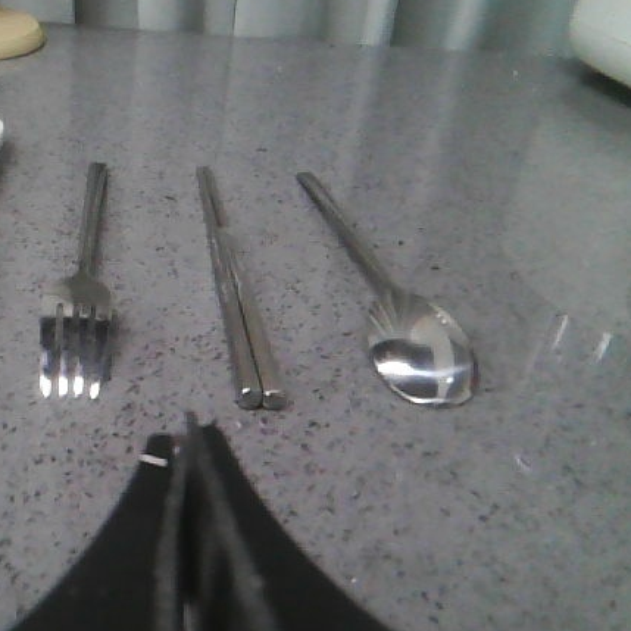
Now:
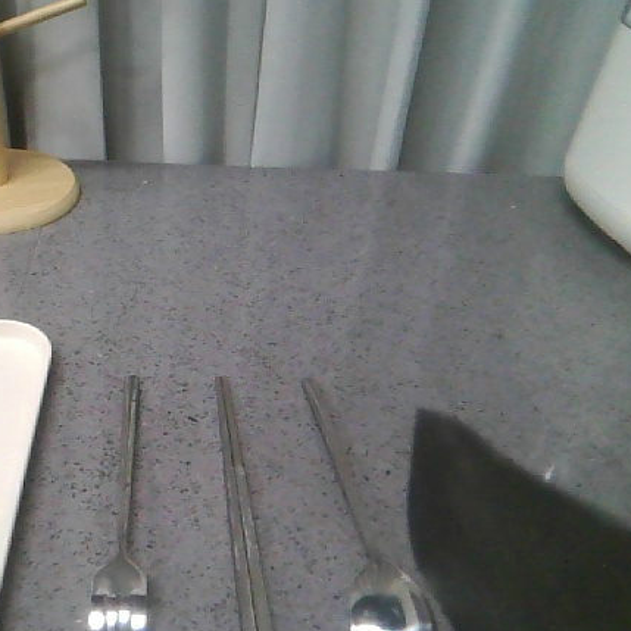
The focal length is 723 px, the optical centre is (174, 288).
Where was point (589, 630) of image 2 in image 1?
on the gripper
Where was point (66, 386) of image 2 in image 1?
[21, 168]
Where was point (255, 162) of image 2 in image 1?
[238, 33]
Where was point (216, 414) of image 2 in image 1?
[198, 194]
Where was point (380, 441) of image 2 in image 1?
[389, 221]
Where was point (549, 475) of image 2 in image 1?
[587, 251]
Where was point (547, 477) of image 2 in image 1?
[586, 252]
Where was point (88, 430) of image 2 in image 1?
[46, 199]
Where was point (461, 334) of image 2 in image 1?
[472, 150]
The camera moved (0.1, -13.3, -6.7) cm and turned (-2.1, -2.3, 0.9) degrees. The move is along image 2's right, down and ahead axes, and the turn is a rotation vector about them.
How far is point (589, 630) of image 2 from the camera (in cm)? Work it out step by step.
Same point in image 1: it moves with the camera, so can't triangulate
Estimated depth: about 7.0 cm
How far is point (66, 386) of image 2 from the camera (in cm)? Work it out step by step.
Same point in image 1: (21, 168)
Lens distortion: small
Corrected for the turn = (21, 168) rotated by (2.1, 2.3, -0.9) degrees = (48, 144)
Parallax in y = 144 - 386 = -242 px
Pixels from centre = 144 - 288 = -144 px
Depth = (focal length * move down - pixels from centre * move ahead) / parallax = (723 * (-13.3) - (-144) * (-6.7)) / (-242) = (-9615.9 - 964.8) / (-242) = -10580.7 / (-242) = 43.7 cm
